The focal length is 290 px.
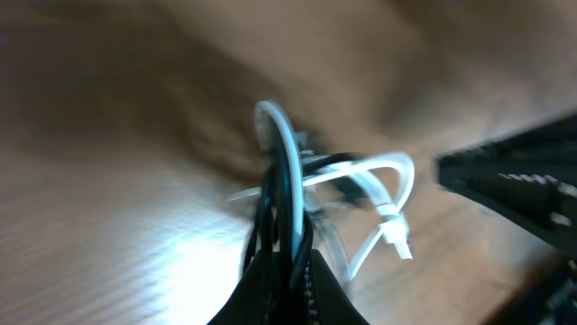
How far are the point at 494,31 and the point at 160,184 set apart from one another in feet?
1.062

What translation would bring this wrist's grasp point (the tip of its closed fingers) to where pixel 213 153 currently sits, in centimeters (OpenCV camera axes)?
(-4.9, -4.0, 9.3)

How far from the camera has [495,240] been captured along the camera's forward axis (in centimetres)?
29.6

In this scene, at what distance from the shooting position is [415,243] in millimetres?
256

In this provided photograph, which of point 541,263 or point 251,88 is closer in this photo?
point 251,88

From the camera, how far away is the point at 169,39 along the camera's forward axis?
0.573 feet

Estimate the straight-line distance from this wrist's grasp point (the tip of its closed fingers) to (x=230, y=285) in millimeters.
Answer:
120

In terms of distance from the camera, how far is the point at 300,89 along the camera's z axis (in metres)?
0.208

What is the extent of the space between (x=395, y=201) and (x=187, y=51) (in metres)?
0.191

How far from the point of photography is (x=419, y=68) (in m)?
0.246

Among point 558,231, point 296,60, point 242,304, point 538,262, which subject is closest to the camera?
point 242,304

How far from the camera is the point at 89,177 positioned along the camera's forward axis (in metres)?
0.164

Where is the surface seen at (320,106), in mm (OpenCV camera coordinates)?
(22, -41, 214)

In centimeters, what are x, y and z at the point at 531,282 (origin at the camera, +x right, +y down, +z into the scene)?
(26.9, 13.3, 32.3)

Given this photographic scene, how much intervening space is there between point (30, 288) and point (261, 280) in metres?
0.164

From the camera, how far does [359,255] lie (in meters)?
0.235

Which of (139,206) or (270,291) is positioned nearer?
(270,291)

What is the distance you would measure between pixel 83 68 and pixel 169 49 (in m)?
0.047

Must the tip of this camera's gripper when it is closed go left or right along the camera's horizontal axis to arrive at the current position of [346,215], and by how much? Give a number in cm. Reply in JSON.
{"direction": "right", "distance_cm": 4.4}

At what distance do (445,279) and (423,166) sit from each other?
0.112 m

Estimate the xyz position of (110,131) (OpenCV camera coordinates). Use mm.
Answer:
(-103, -18, 166)

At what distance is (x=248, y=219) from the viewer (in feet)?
0.655

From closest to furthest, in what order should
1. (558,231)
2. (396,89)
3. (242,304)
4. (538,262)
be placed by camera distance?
1. (242,304)
2. (558,231)
3. (396,89)
4. (538,262)

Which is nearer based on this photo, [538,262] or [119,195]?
[119,195]

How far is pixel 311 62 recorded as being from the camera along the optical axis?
209mm

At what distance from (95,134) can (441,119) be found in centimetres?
26.3

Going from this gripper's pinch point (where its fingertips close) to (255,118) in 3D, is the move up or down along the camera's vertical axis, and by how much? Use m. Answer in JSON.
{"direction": "up", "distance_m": 0.063}
